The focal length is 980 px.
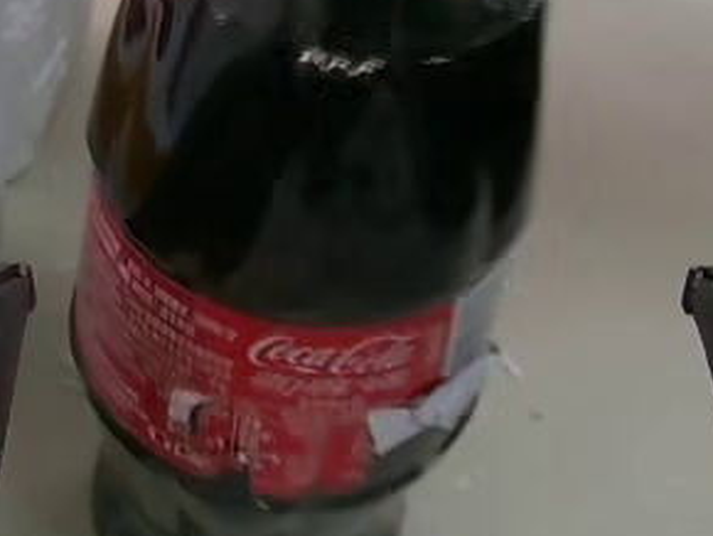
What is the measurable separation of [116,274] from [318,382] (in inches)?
1.08

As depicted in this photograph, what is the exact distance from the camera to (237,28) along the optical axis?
9.4cm

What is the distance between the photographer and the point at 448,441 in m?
0.14

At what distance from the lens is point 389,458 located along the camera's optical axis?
0.425 feet

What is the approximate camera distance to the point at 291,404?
0.12 meters

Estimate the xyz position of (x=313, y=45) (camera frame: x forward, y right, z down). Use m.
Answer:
(0.093, -0.004, -0.021)

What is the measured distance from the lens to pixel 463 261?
0.11 m

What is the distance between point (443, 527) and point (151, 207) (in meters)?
0.11

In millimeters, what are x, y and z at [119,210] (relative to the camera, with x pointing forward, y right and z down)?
(110, -27, -7)

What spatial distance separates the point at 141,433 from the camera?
0.13 m

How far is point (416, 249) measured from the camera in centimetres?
10.6

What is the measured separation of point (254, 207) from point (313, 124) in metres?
0.01

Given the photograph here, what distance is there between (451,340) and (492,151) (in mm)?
26

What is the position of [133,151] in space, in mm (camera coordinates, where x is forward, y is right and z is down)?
(106, -25, -13)

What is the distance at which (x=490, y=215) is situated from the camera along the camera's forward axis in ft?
0.36

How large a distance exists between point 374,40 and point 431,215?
2.1 cm

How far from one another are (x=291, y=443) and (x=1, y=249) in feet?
0.39

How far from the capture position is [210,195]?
0.10m
